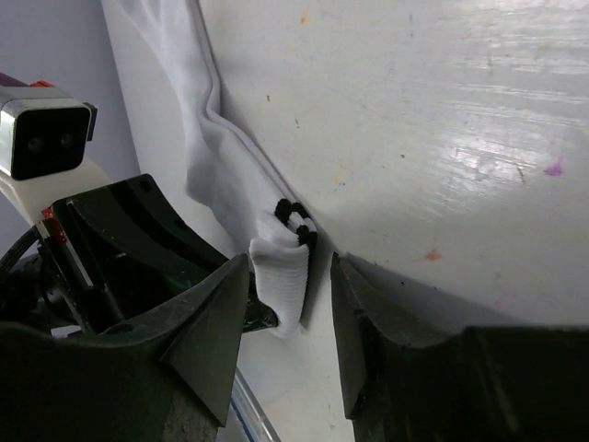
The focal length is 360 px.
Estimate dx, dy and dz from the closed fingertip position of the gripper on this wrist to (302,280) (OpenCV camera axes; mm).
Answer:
(6, 9, 15)

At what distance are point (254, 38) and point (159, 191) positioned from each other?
0.113 metres

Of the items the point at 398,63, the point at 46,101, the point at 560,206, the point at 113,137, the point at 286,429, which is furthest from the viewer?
the point at 113,137

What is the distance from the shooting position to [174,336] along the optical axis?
7.0 centimetres

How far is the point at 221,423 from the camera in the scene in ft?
0.337

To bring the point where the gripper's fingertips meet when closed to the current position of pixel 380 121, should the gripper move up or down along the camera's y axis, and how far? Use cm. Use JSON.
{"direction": "up", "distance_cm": 4.8}

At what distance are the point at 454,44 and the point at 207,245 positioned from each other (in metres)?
0.166

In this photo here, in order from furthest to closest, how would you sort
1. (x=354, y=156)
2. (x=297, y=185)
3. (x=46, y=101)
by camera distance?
(x=46, y=101) → (x=297, y=185) → (x=354, y=156)

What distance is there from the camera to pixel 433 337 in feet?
0.222

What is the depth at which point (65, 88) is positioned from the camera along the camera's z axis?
0.560m

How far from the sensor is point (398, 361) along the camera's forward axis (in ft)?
0.151

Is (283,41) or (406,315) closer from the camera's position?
(406,315)

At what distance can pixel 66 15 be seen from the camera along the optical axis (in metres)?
0.528

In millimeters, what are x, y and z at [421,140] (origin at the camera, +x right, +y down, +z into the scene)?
(33, -21, 98)

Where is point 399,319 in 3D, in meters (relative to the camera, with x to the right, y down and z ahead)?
(0.022, 0.023, 0.082)

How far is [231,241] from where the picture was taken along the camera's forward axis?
27.3 centimetres

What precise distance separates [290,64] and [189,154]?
0.130 metres

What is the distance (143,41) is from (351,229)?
0.327 metres

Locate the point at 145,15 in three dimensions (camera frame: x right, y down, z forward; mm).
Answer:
(-109, -142, 250)

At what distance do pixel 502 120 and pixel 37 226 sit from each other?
21.2 cm

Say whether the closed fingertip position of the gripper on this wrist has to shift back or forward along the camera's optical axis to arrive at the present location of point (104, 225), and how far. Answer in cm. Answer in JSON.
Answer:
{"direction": "forward", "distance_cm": 3.6}

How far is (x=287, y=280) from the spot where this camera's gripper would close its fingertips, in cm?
1.6

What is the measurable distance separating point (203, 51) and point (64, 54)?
0.481 meters

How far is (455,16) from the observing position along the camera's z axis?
0.081m

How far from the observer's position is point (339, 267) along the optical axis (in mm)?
126

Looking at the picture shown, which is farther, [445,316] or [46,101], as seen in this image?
[46,101]

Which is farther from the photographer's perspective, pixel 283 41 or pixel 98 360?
pixel 283 41
